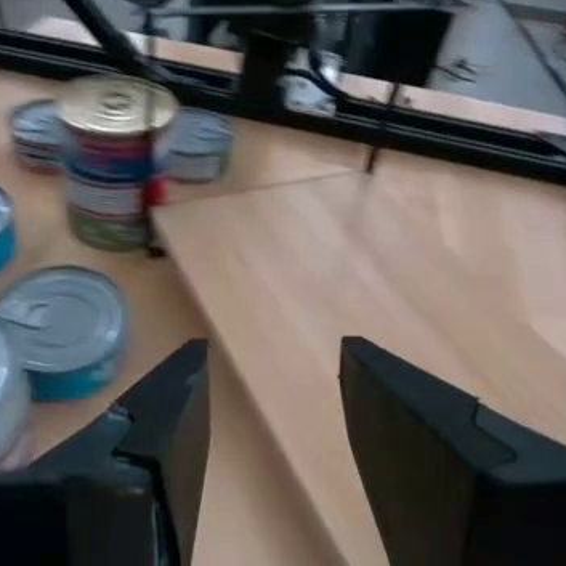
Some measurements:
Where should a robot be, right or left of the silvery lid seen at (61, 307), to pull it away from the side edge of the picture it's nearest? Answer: right
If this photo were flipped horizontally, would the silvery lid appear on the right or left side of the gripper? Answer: right
